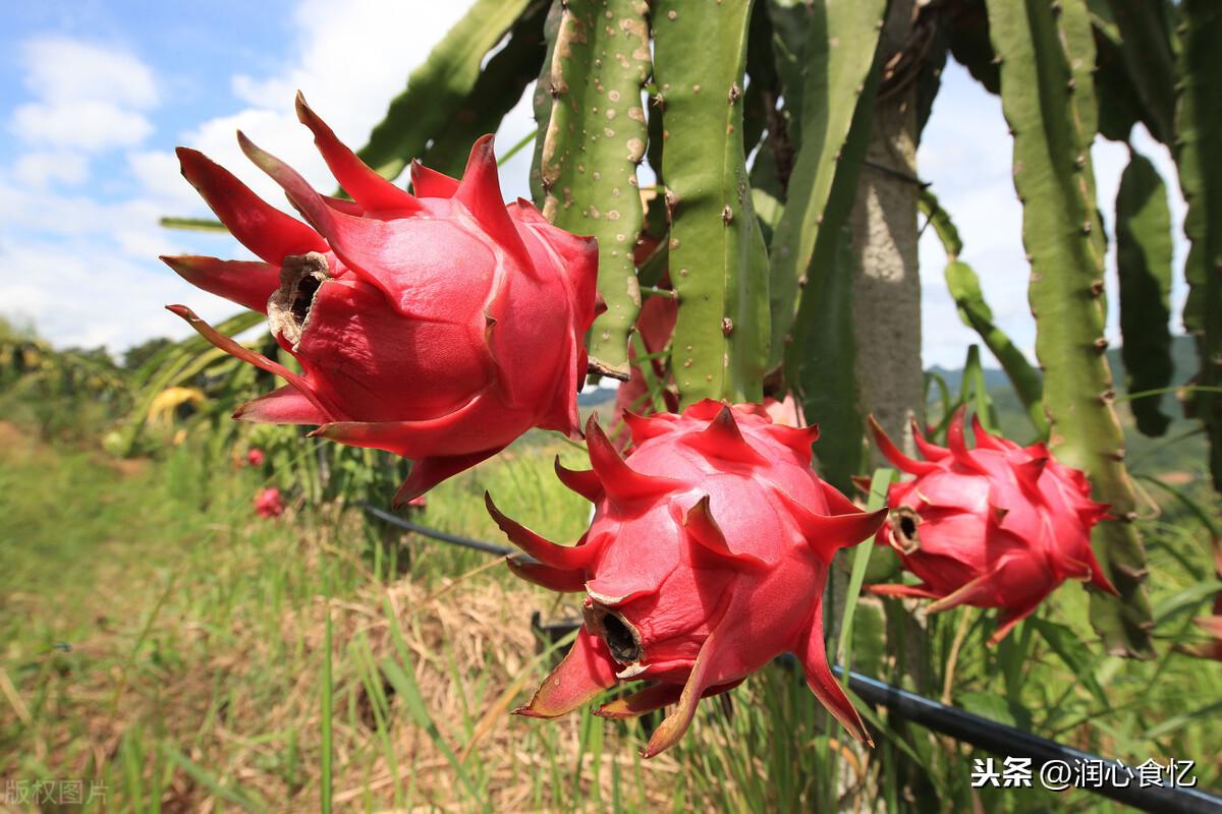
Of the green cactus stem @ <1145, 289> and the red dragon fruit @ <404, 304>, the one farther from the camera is the green cactus stem.
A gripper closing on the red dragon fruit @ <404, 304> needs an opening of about 11.2 cm.
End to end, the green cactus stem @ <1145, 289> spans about 26.0 cm.
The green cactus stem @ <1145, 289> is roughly 4.5 cm across.
